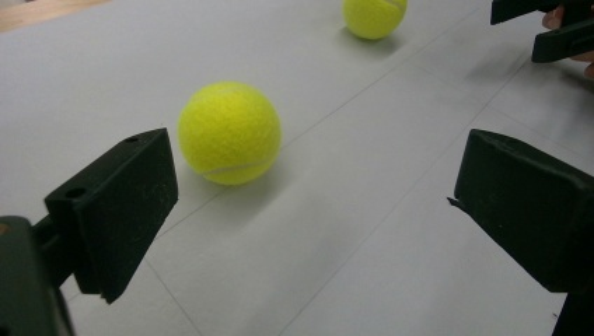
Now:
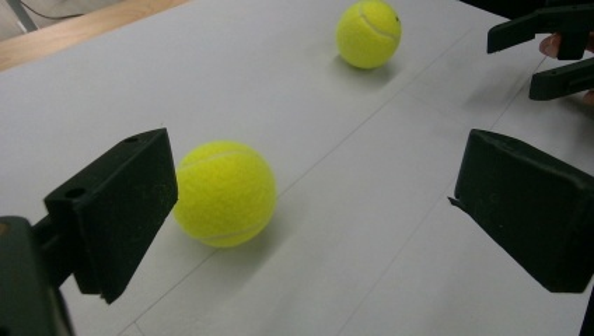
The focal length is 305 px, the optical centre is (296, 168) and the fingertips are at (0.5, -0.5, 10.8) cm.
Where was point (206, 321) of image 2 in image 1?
[209, 253]
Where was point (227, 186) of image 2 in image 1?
[235, 116]
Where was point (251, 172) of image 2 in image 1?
[258, 108]
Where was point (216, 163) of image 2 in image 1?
[224, 95]
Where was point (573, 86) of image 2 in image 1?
[576, 45]
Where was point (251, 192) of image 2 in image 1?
[257, 125]
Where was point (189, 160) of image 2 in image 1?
[199, 95]
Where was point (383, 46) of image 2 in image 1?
[388, 15]
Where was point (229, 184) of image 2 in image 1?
[236, 114]
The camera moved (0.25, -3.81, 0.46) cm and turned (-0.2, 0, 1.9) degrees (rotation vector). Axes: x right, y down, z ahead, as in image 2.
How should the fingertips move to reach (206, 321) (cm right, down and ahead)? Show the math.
Match in image 1: (209, 253)
Lens distortion: small
Without the rotation = (209, 253) rotated by (0.2, 0, -1.9) degrees = (212, 255)
Disparity in y = 255 - 321 = -66 px
Pixels from centre = 255 - 168 = 87 px
Depth = (focal length * move down - pixels from centre * move ahead) / disparity = (305 * (-3.81) - 87 * 0.46) / (-66) = (-1162.05 - 40.02) / (-66) = -1202.07 / (-66) = 18.2 cm
Right of the camera = (x - centre x) * depth / focal length = (206 - 296) * 18.2 / 305 = -5.4 cm
Down from the camera = (y - centre y) * depth / focal length = (321 - 168) * 18.2 / 305 = 9.1 cm
From the fingertips = (right, down, depth) - fingertips = (-5.4, 9.1, 18.2) - (0.5, -0.5, 10.8) = (-5.9, 9.6, 7.4) cm
If I closed now, would that point be between the fingertips? no
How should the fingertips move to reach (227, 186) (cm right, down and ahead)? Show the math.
Match in image 1: (235, 116)
Lens distortion: small
Without the rotation = (235, 116) rotated by (0.2, 0, -1.9) degrees = (233, 117)
Disparity in y = 117 - 186 = -69 px
Pixels from centre = 117 - 168 = -51 px
Depth = (focal length * move down - pixels from centre * move ahead) / disparity = (305 * (-3.81) - (-51) * 0.46) / (-69) = (-1162.05 - (-23.46)) / (-69) = -1138.59 / (-69) = 16.5 cm
Right of the camera = (x - centre x) * depth / focal length = (227 - 296) * 16.5 / 305 = -3.7 cm
Down from the camera = (y - centre y) * depth / focal length = (186 - 168) * 16.5 / 305 = 1.0 cm
From the fingertips = (right, down, depth) - fingertips = (-3.7, 1.0, 16.5) - (0.5, -0.5, 10.8) = (-4.2, 1.5, 5.7) cm
If I closed now, would that point be between the fingertips? no
